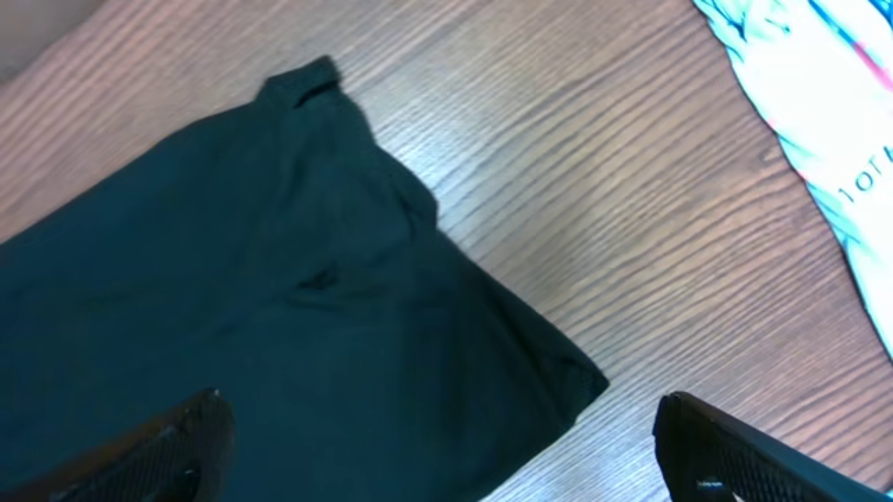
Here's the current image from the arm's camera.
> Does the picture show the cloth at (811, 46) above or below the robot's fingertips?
Above.
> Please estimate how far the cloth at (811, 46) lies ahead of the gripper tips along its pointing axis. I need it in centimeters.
Approx. 25.6 cm.
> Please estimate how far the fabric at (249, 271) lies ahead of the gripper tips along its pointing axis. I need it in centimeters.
Approx. 22.8 cm.
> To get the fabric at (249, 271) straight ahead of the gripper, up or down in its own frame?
Down.
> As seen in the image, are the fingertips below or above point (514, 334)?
Below.
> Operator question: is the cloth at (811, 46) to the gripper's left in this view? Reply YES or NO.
NO.
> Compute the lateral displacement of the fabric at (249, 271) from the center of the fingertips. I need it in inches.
5.8 in to the left.
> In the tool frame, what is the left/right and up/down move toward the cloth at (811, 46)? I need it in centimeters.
24.3 cm to the right / 7.0 cm up.
